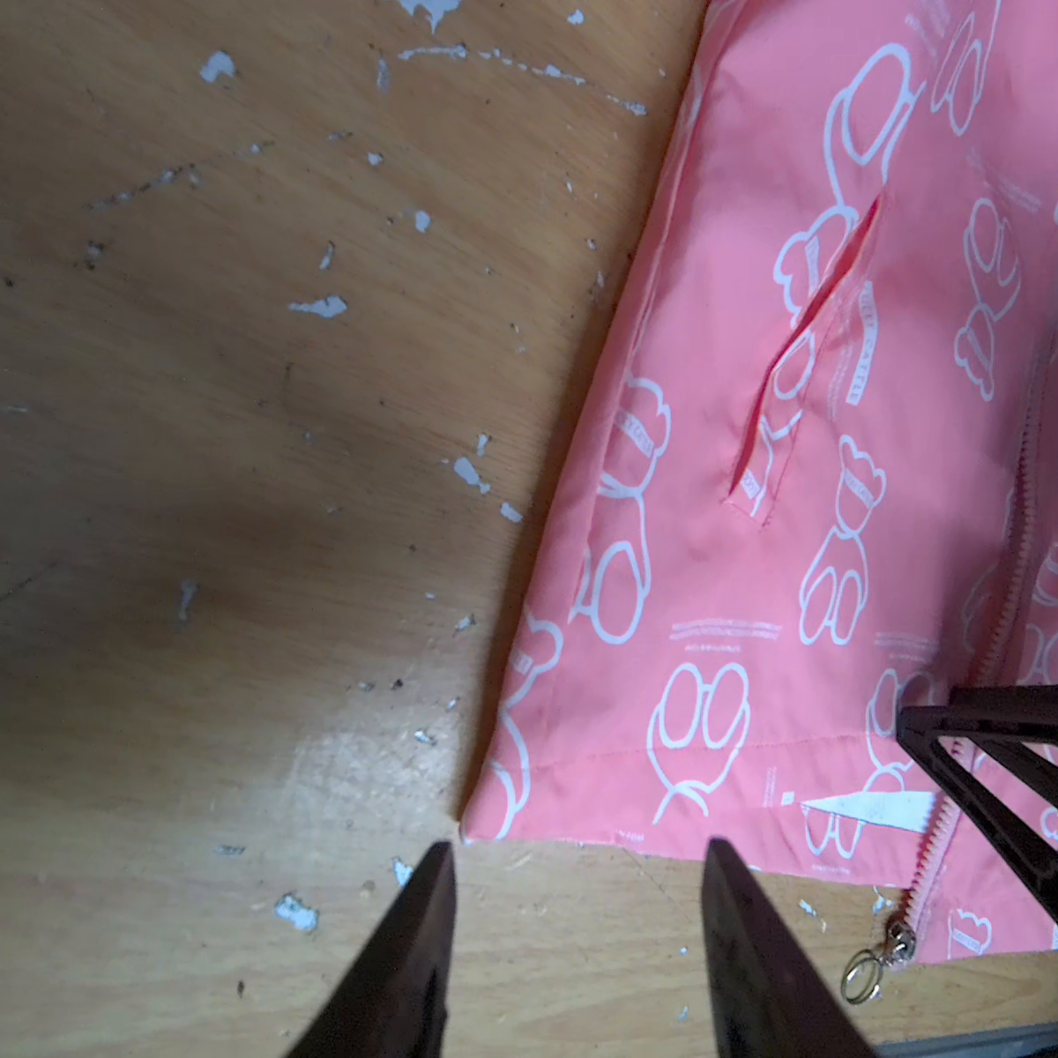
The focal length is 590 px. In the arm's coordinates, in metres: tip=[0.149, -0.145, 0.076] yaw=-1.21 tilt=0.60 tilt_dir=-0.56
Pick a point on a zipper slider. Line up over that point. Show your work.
Zipper slider: at (861, 979)
Spot straight below the gripper: (433, 708)
Offset right in the picture ≈ 0.180 m
Offset up in the picture ≈ -0.147 m
Picture right, in the arm's axes = (cos(yaw), sin(yaw)) = (cos(-1.21), sin(-1.21)) = (0.353, -0.936)
Picture up, in the arm's axes = (-sin(yaw), cos(yaw)) = (0.936, 0.353)
Move = offset right × picture right + offset up × picture up = 0.180 × (0.353, -0.936) + (-0.147) × (0.936, 0.353) = (-0.074, -0.220) m
Goal = tip + move = (0.149, -0.145) + (-0.074, -0.220) = (0.075, -0.365) m
Distance to move = √((-0.074)² + (-0.220)²) = 0.232 m
Lined up before the move (within 0.02 m)? 0.232 ≥ 0.02, so no
